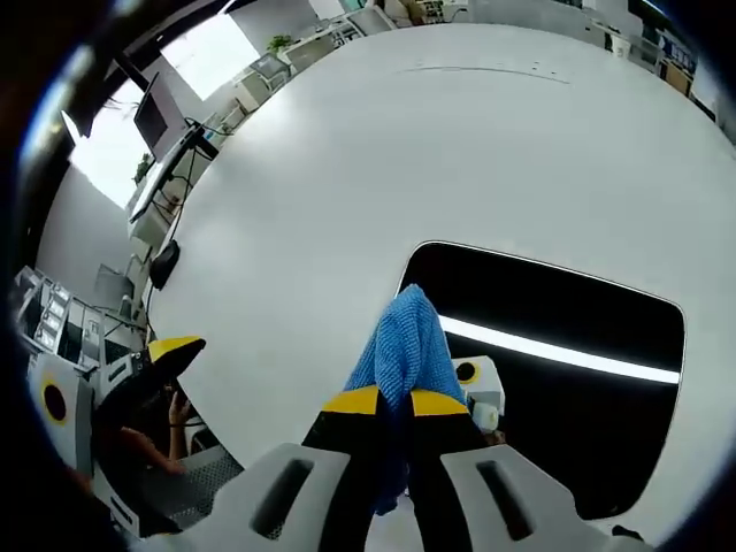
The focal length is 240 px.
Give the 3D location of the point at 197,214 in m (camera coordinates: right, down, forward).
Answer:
(-0.342, -0.122, 0.342)

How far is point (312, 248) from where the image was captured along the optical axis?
0.197 m

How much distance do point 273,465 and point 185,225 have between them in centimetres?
49.3

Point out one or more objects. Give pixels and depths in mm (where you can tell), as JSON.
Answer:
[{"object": "blue cleaning cloth", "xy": [405, 345], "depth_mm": 105}, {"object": "mirror", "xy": [575, 403]}, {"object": "white desk", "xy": [345, 150], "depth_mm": 242}]

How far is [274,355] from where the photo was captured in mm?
169

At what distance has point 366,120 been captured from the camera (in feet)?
0.851

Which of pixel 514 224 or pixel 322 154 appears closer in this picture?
pixel 514 224

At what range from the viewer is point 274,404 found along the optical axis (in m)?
0.154

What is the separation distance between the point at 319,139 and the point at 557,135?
11.27 inches

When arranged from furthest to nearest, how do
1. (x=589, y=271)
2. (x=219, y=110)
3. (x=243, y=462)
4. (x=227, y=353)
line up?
(x=219, y=110) > (x=227, y=353) > (x=243, y=462) > (x=589, y=271)

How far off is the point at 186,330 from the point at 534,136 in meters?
0.449

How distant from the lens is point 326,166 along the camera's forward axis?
241 mm

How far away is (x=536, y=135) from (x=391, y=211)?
0.559 feet

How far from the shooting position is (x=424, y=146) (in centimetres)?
20.4

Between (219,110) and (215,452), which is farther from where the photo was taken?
(219,110)

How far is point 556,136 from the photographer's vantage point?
0.533ft

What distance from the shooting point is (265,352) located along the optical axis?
174 millimetres

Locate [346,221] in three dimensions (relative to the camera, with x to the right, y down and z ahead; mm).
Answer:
(-29, -49, 196)
